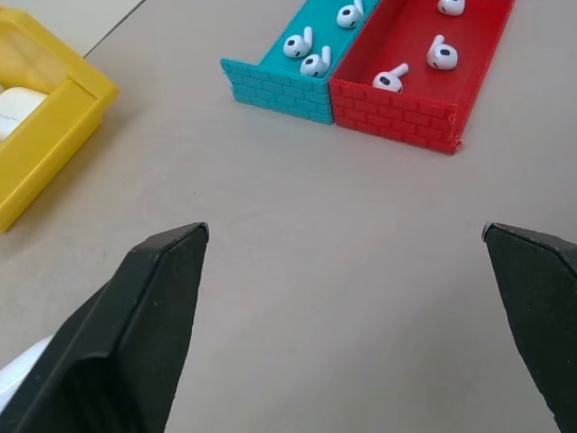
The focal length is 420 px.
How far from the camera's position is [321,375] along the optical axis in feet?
0.566

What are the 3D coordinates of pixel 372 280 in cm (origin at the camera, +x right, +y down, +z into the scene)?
(3.9, 3.0, 19.0)

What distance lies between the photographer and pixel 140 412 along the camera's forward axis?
0.065 meters

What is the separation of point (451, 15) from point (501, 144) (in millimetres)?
113

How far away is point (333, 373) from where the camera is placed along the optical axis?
17.1 centimetres

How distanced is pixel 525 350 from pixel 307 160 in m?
0.170

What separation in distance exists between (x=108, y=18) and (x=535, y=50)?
33.1 centimetres

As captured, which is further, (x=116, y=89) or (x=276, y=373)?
(x=116, y=89)

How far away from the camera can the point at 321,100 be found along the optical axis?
23.3 cm

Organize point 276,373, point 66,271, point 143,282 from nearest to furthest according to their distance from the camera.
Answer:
point 143,282, point 276,373, point 66,271

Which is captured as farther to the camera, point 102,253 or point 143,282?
point 102,253

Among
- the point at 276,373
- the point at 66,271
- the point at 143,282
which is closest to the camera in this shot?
the point at 143,282

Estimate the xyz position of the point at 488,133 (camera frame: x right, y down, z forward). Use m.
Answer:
(0.108, -0.045, 0.220)

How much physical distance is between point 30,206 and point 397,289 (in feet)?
0.741

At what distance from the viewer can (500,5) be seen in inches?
10.65

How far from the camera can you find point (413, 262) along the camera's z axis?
18.9 cm

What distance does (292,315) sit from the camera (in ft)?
0.627

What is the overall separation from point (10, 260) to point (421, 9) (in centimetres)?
30.6

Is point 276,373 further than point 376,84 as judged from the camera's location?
No

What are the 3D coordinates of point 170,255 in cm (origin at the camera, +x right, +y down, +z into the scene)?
(-2.1, 0.7, 7.6)

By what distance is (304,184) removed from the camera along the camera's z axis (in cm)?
22.9

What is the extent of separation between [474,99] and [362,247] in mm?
112

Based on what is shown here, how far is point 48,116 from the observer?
0.804 ft
